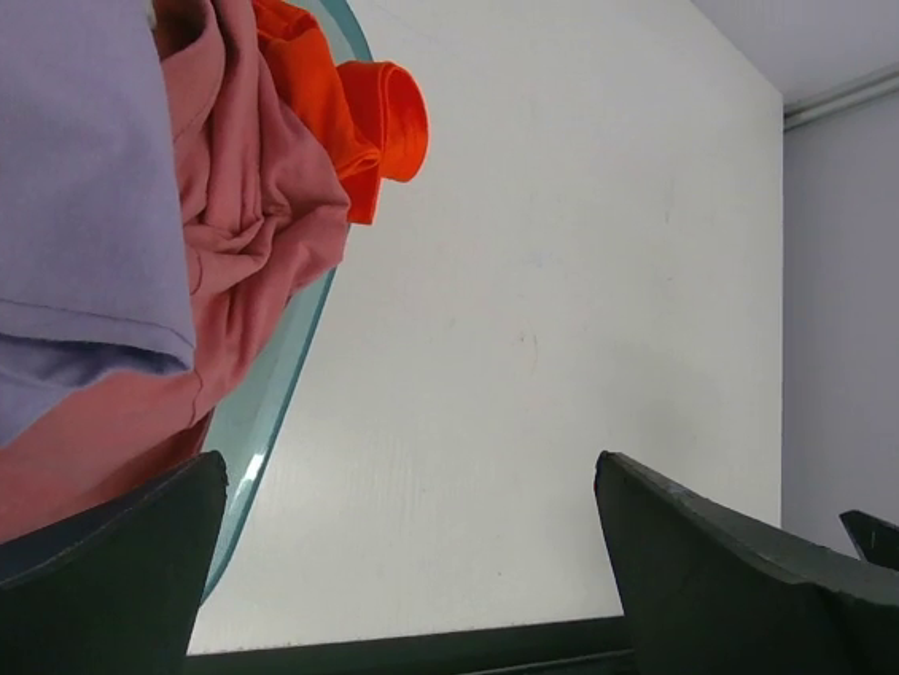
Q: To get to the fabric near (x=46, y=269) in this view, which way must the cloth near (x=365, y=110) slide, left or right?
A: Left
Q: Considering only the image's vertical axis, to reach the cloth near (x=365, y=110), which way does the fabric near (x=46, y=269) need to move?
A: Up
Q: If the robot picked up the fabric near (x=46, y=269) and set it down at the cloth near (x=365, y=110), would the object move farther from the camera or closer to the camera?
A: Farther
